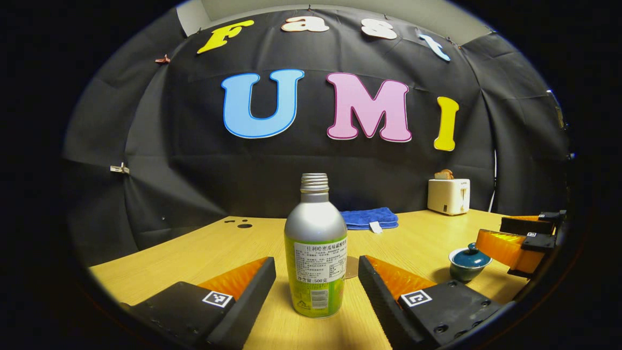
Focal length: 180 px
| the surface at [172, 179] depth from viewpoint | 23 inches |
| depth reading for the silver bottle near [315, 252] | 6 inches |
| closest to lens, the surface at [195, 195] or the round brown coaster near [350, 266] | the round brown coaster near [350, 266] |
